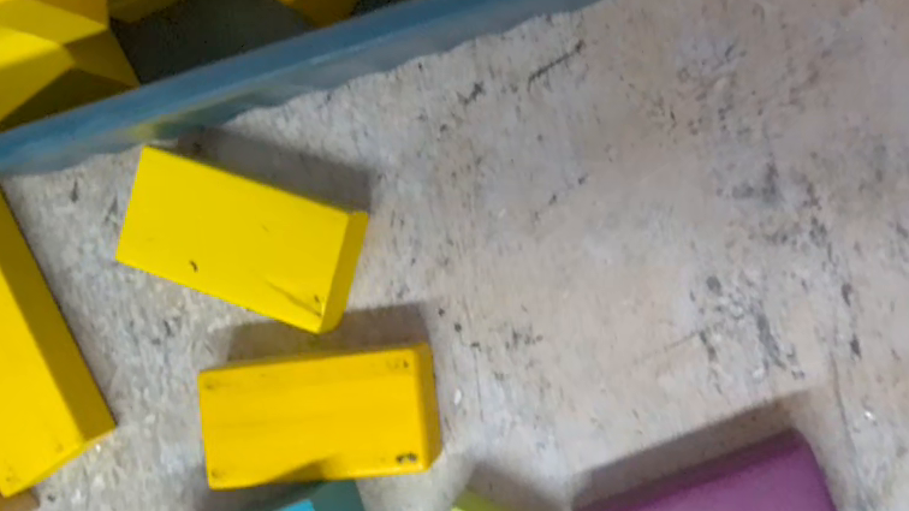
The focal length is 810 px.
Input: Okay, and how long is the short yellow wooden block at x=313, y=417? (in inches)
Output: Approximately 2.4 inches
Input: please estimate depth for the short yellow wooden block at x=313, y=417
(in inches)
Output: Approximately 7.9 inches
